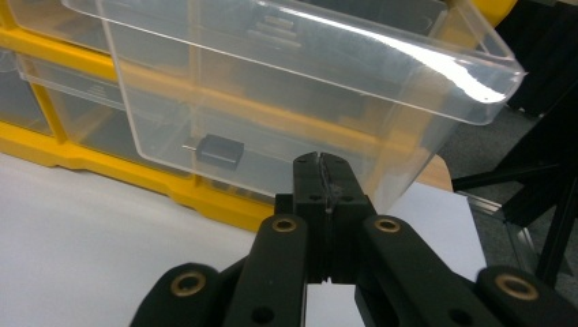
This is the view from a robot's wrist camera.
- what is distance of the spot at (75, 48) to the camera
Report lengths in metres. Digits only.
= 0.184
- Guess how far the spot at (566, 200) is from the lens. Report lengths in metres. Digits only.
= 1.005
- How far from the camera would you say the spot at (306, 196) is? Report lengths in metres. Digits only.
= 0.084
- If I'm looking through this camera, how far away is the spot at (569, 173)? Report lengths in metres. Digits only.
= 0.999
